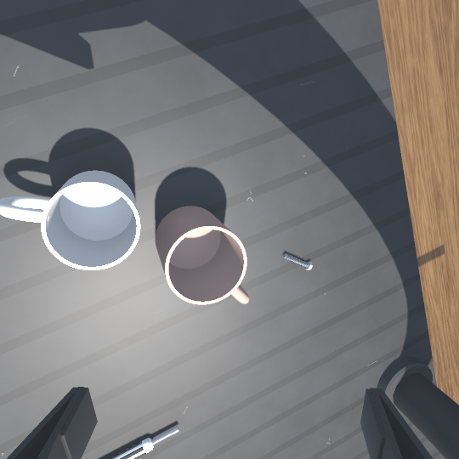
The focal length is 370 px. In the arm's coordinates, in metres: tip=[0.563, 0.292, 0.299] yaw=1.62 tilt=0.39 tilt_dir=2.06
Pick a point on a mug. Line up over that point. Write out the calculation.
Mug: pixel (83, 219)
Spot straight below the gripper: (151, 212)
Gap right in the image ≈ -0.062 m
Gap up in the image ≈ -0.001 m
Image right, in the arm's axes = (cos(yaw), sin(yaw)) = (cos(1.62), sin(1.62)) = (-0.049, 0.999)
Image up, in the arm's axes = (-sin(yaw), cos(yaw)) = (-0.999, -0.049)
Move = gap right * image right + gap up * image up = -0.062 * (-0.049, 0.999) + (-0.001) * (-0.999, -0.049) = (0.004, -0.062) m
New position = tip + move = (0.563, 0.292) + (0.004, -0.062) = (0.567, 0.230) m
Distance to move = sqrt(0.004^2 + (-0.062)^2) = 0.062 m
Lined up already (within 0.02 m)? 0.062 >= 0.02, so no
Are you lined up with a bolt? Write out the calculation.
Bolt: pixel (297, 261)
Spot straight below the gripper: (151, 212)
Gap right in the image ≈ 0.164 m
Gap up in the image ≈ -0.072 m
Image right, in the arm's axes = (cos(yaw), sin(yaw)) = (cos(1.62), sin(1.62)) = (-0.049, 0.999)
Image up, in the arm's axes = (-sin(yaw), cos(yaw)) = (-0.999, -0.049)
Move = gap right * image right + gap up * image up = 0.164 * (-0.049, 0.999) + (-0.072) * (-0.999, -0.049) = (0.064, 0.167) m
New position = tip + move = (0.563, 0.292) + (0.064, 0.167) = (0.627, 0.459) m
Distance to move = sqrt(0.064^2 + 0.167^2) = 0.179 m
Lined up (within 0.02 m)? 0.179 >= 0.02, so no
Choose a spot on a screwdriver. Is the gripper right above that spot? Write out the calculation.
Screwdriver: pixel (143, 446)
Spot straight below the gripper: (151, 212)
Gap right in the image ≈ -0.031 m
Gap up in the image ≈ -0.273 m
Image right, in the arm's axes = (cos(yaw), sin(yaw)) = (cos(1.62), sin(1.62)) = (-0.049, 0.999)
Image up, in the arm's axes = (-sin(yaw), cos(yaw)) = (-0.999, -0.049)
Move = gap right * image right + gap up * image up = -0.031 * (-0.049, 0.999) + (-0.273) * (-0.999, -0.049) = (0.274, -0.018) m
New position = tip + move = (0.563, 0.292) + (0.274, -0.018) = (0.837, 0.274) m
Distance to move = sqrt(0.274^2 + (-0.018)^2) = 0.275 m
Lined up (within 0.02 m)? 0.275 >= 0.02, so no
